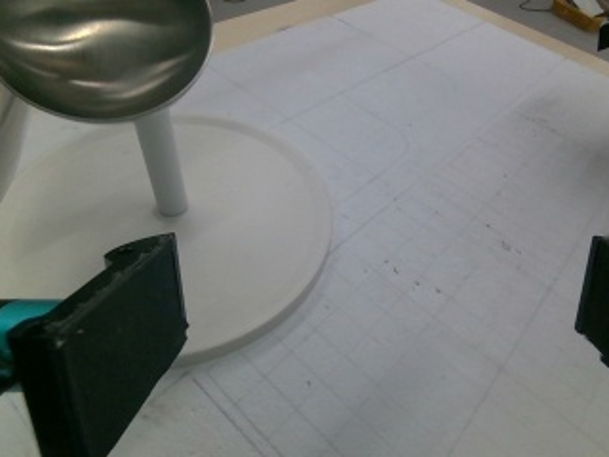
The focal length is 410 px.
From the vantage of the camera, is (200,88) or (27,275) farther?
(200,88)

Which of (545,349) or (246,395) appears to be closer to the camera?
(246,395)

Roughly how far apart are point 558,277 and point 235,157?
9.90 inches

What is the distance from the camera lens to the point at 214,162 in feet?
1.02

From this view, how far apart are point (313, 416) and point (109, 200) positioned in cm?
18.4

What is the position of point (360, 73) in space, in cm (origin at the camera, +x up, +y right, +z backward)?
(16.6, 6.1, -43.7)

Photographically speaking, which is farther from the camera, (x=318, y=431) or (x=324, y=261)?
(x=324, y=261)

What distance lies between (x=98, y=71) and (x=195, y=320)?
0.13m

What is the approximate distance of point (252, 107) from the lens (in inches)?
14.93

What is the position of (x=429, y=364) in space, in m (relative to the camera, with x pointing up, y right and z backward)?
(-0.078, 0.072, -0.231)

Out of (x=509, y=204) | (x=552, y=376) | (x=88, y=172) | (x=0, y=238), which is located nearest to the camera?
(x=552, y=376)

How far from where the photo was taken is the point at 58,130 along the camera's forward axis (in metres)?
0.34

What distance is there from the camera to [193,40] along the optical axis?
0.477 ft

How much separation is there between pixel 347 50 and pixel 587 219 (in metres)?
0.31

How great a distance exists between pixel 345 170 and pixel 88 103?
0.726ft

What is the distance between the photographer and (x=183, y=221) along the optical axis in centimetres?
27.2

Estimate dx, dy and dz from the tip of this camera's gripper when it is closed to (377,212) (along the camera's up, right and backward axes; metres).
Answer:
(0.019, 0.036, -0.194)

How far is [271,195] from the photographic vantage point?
29.4cm

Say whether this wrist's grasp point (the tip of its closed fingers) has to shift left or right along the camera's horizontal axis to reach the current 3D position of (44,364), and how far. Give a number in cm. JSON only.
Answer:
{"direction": "left", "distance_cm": 5.3}

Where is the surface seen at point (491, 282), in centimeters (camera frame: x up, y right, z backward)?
(-3.7, 12.8, -27.1)

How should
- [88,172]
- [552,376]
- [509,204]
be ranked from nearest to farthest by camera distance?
1. [552,376]
2. [88,172]
3. [509,204]

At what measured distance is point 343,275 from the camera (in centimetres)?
26.7

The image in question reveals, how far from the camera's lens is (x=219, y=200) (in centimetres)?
28.6

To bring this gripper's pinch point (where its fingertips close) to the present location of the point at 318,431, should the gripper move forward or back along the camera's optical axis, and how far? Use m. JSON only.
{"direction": "forward", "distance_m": 0.093}

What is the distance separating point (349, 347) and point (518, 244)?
15.8cm

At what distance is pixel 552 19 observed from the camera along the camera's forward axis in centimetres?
234.7

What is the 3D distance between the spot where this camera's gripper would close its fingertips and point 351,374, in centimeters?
13.4
